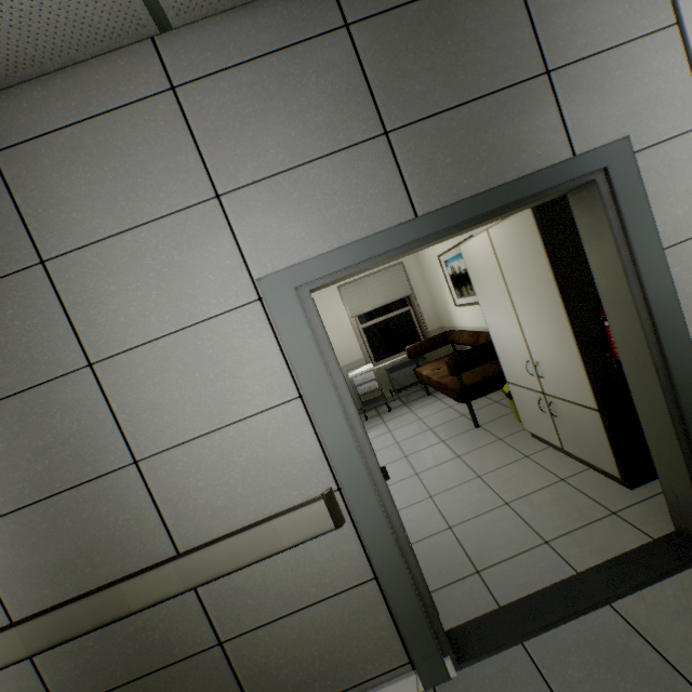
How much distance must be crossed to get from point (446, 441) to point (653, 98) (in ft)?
11.5

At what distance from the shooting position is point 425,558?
257 centimetres

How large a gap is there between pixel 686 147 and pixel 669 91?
0.90ft

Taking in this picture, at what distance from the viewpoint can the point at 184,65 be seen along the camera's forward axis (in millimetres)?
1504

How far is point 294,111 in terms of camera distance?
60.9 inches

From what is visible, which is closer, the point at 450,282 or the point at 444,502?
the point at 444,502

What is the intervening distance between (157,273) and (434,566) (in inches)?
101

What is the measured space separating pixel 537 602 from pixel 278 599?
56.1 inches

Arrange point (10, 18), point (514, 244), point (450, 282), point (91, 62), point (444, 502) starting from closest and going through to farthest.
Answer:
point (10, 18) < point (91, 62) < point (514, 244) < point (444, 502) < point (450, 282)

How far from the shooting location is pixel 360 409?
673 cm

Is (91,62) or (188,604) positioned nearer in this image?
(91,62)

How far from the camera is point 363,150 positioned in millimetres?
1577

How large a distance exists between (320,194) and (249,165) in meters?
0.34

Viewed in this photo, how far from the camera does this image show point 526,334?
289 cm

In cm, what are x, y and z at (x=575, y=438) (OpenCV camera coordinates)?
(184, 74, 277)

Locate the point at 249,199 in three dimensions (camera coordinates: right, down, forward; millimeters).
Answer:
(-436, -660, 1558)

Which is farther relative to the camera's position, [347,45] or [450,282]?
[450,282]

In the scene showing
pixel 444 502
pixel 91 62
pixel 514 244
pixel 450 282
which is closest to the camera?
pixel 91 62

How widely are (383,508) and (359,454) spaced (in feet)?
0.97

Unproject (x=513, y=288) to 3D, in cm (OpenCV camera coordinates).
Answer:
(136, -47, 281)

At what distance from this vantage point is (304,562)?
168 cm

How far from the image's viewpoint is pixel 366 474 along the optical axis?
165cm

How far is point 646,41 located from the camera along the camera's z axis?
1.63m
